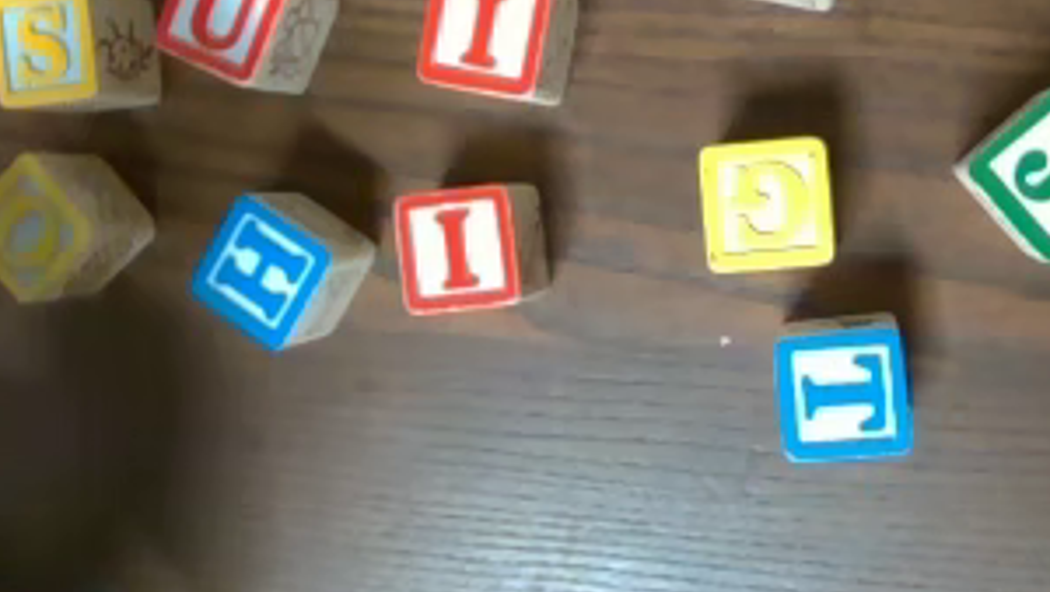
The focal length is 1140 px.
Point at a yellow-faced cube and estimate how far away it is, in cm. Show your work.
Location: (764, 180)
Edges: (761, 144), (772, 266)
Apparent size = sqrt((772 - 761)**2 + (266 - 144)**2) = 122 px
Physical size ~ 2.9 cm
Distance from the camera = focal length * physical size / apparent size = 1140 * 2.9 / 122 = 27.1 cm
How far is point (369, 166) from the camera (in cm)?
31.7
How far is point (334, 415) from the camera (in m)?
0.322
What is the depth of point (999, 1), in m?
0.289
